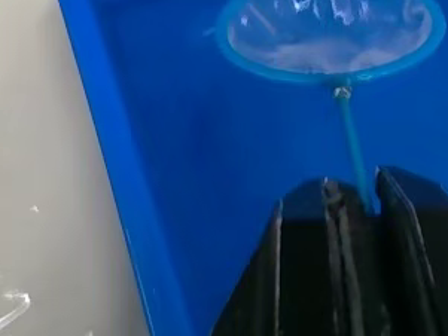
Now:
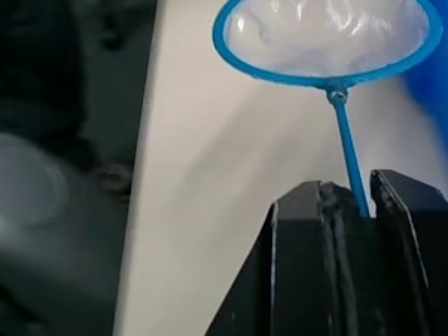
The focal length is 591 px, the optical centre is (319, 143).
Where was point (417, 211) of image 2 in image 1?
on the gripper
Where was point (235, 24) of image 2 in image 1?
moved
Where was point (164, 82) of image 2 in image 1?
out of view
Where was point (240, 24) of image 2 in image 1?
moved
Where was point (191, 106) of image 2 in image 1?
out of view
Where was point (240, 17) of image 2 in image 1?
moved
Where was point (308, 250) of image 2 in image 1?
on the gripper
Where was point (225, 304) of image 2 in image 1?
on the gripper
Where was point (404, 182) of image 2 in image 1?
on the gripper
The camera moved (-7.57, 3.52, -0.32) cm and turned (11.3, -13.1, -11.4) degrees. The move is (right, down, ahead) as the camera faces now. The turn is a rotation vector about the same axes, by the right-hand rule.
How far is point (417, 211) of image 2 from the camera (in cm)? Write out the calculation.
Match in image 1: it moves with the camera, so can't triangulate
Depth ~ 7.4 cm
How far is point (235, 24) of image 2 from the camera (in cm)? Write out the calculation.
Match in image 1: it moved, so can't triangulate
Depth ~ 19.2 cm
